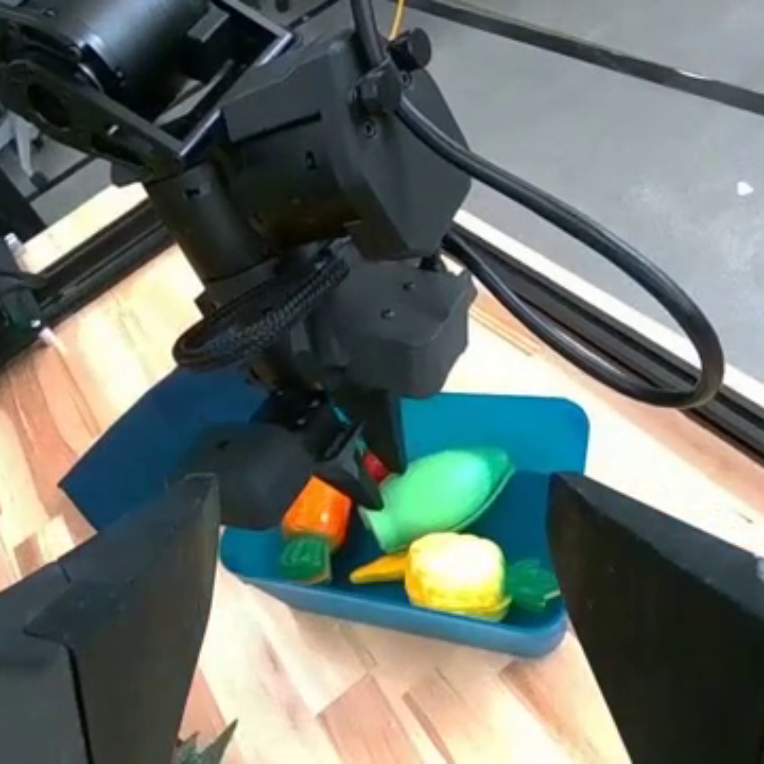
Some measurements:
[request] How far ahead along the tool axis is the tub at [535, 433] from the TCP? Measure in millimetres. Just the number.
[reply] 258
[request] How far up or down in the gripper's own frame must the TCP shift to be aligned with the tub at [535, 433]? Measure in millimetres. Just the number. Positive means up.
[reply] -108
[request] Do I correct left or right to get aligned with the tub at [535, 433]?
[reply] right
